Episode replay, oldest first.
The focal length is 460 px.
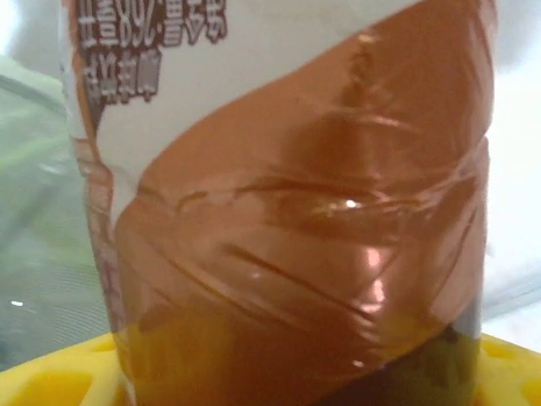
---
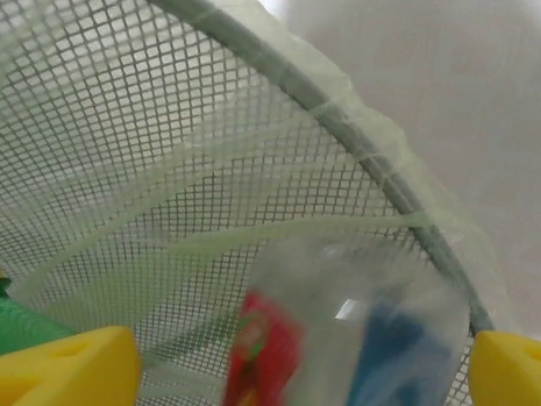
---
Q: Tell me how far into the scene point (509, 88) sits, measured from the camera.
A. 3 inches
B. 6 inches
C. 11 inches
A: C
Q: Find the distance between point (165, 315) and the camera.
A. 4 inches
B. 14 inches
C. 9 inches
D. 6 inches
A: C
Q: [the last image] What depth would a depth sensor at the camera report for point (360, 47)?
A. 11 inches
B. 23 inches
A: A
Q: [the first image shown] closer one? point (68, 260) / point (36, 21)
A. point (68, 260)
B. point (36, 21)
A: A
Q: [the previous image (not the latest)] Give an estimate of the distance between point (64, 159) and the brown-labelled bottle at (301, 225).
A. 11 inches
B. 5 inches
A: A
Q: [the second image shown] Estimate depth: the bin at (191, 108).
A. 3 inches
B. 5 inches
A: B
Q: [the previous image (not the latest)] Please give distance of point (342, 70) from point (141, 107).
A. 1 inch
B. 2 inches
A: A
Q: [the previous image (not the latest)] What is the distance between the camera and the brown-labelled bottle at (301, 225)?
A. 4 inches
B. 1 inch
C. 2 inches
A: C
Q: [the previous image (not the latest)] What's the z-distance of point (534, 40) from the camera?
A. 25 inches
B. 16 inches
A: B
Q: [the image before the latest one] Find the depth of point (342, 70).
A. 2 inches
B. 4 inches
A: A
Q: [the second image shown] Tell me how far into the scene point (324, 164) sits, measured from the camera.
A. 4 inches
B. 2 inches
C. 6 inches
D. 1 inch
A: C
